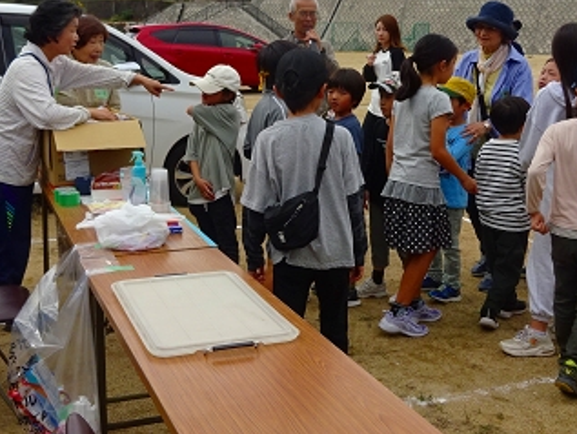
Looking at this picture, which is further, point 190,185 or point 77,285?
point 190,185

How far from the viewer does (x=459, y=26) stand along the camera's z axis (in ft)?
124

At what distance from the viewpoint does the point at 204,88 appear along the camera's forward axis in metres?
4.03

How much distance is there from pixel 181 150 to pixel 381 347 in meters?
3.19

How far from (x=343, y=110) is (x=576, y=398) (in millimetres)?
1935

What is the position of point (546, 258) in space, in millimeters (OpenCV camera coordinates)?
(1414, 218, 4287)

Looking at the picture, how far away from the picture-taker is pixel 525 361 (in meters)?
4.14

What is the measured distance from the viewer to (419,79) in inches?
162

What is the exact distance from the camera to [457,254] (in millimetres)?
5040

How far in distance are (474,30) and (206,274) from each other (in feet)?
9.47

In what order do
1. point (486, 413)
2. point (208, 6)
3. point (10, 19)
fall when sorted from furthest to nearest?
point (208, 6) → point (10, 19) → point (486, 413)

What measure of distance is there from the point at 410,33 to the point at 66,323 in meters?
37.7

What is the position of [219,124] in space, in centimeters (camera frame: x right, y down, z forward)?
(-38, -50, 413)

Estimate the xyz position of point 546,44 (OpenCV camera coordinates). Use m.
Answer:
(12.00, -8.03, 35.60)

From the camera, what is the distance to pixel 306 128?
2956mm

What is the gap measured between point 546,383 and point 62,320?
2392 mm

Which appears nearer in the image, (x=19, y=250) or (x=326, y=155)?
(x=326, y=155)

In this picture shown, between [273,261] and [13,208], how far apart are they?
4.82 feet

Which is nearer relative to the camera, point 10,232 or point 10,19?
point 10,232

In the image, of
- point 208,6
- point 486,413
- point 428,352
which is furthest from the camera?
point 208,6

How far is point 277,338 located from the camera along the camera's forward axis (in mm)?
2160

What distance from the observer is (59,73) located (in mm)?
4297

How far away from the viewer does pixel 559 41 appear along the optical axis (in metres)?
3.98
